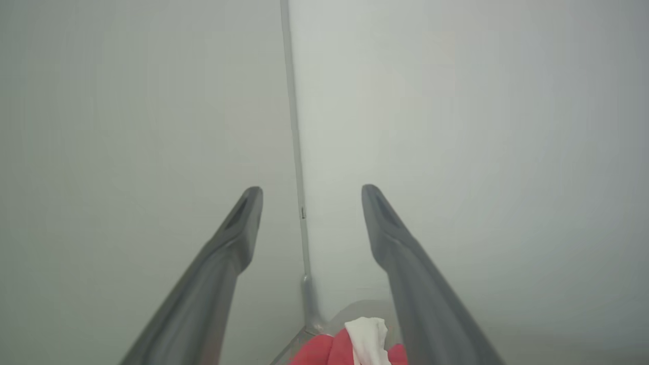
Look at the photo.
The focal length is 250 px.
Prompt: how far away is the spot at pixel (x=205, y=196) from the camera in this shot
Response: 518 millimeters

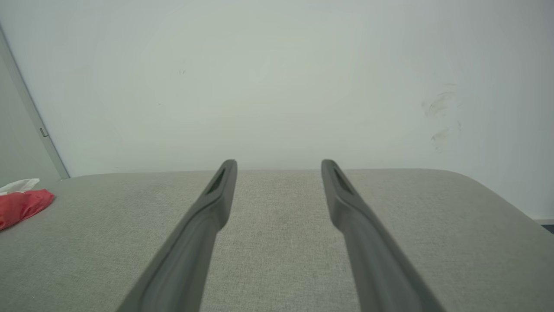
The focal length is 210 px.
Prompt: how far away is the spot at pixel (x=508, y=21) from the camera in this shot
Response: 493 millimeters

